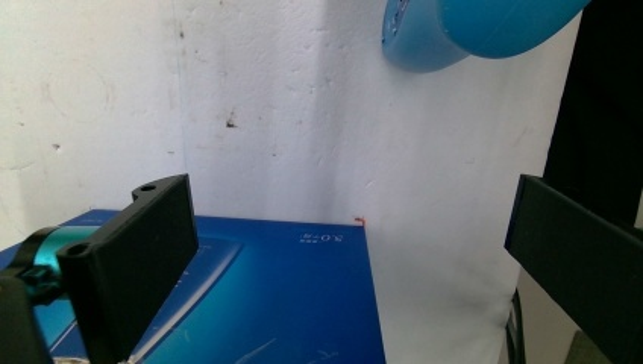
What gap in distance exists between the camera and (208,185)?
0.927 feet

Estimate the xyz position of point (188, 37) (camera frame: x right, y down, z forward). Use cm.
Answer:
(-10.2, -11.1, 25.0)

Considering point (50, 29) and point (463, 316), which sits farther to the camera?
point (463, 316)

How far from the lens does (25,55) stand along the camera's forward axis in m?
0.260

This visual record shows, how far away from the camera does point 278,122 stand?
10.43 inches

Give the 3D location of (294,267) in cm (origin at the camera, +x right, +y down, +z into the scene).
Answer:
(-1.7, 5.6, 21.4)

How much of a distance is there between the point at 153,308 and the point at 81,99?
266 mm

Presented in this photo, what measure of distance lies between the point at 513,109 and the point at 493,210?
8.3 cm

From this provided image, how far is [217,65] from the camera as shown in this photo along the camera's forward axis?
10.05 inches

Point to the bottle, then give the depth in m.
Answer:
(469, 29), 0.106 m

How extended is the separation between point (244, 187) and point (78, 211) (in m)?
0.157

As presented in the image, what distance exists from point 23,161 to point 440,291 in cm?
38.7

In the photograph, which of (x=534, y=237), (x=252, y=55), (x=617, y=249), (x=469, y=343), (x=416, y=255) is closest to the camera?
(x=617, y=249)

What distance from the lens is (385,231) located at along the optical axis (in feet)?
0.939

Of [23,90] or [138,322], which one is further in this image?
[23,90]

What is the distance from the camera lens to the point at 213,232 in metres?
0.257

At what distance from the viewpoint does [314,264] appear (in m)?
0.219

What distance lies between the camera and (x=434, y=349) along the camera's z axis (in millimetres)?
318
